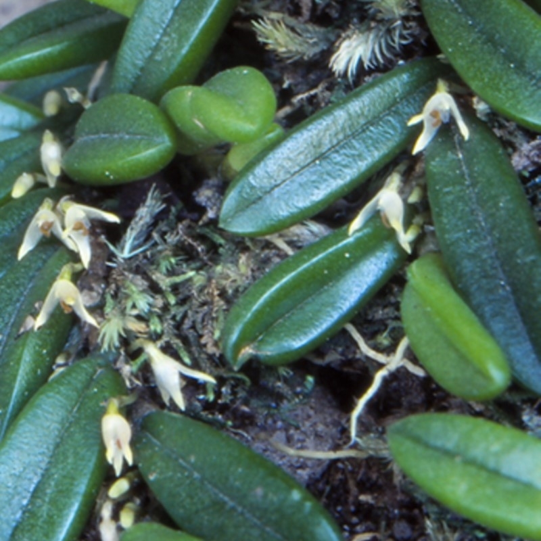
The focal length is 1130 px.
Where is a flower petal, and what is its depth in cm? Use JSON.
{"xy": [364, 214], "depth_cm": 11.1}
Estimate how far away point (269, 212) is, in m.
0.111
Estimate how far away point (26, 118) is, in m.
0.139
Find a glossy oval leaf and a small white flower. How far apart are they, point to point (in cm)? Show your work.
Glossy oval leaf: pixel (329, 152), depth ≈ 11.3 cm
Small white flower: pixel (387, 211), depth ≈ 11.0 cm
Offset in the image plane ≈ 0.8 cm
Depth offset = 11.3 - 11.0 = 0.3 cm
Straight-line distance = √(offset in the image plane² + depth offset²) = √(0.8² + 0.3²) = 0.9 cm
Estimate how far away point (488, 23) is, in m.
0.112
